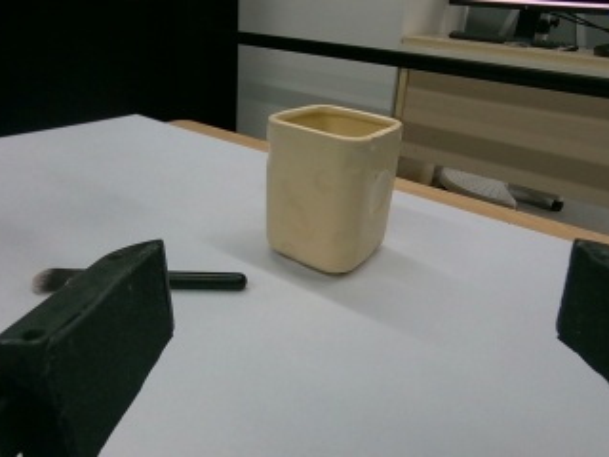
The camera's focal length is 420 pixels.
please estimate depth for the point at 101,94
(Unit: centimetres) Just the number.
140.0

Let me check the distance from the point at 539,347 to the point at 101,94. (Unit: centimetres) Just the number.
150.1

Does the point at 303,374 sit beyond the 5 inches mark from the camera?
yes

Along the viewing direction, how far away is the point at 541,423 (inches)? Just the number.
8.0

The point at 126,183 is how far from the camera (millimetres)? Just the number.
452

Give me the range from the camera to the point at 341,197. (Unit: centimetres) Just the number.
27.6

